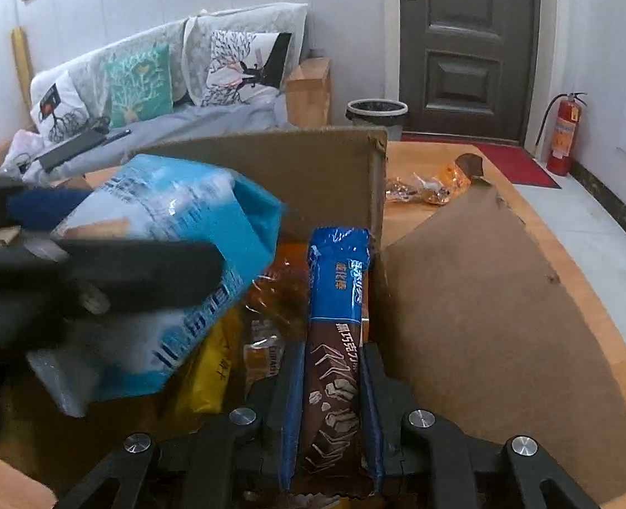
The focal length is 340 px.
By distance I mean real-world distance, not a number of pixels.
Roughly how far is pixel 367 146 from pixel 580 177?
80.56 inches

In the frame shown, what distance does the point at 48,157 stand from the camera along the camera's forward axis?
4.080 ft

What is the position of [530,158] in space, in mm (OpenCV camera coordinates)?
(1330, -602, 1737)

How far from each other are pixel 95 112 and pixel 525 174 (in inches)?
93.97

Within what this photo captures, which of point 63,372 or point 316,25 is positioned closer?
point 63,372

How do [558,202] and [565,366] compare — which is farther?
[558,202]

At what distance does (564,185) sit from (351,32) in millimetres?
1387

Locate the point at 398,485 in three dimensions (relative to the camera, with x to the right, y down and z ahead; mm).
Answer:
(18, 50, 60)

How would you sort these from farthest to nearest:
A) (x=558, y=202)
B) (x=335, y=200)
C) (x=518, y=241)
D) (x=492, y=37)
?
(x=492, y=37) → (x=558, y=202) → (x=335, y=200) → (x=518, y=241)

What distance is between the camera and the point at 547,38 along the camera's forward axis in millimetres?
1335

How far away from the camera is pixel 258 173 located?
0.510ft

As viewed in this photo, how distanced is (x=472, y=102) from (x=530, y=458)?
2199mm

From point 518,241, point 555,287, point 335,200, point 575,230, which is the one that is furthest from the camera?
point 575,230

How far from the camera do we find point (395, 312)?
141mm

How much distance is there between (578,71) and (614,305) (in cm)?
139.0

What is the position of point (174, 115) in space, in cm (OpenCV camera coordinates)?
(-63.4, -63.8, 138.5)

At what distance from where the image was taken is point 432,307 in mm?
124

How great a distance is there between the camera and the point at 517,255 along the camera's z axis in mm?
104

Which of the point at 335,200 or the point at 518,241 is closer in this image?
the point at 518,241

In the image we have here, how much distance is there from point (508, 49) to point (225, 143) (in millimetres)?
2195

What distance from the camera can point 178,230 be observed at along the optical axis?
8.0 centimetres

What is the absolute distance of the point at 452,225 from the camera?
0.14m

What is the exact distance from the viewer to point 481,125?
1.88 metres
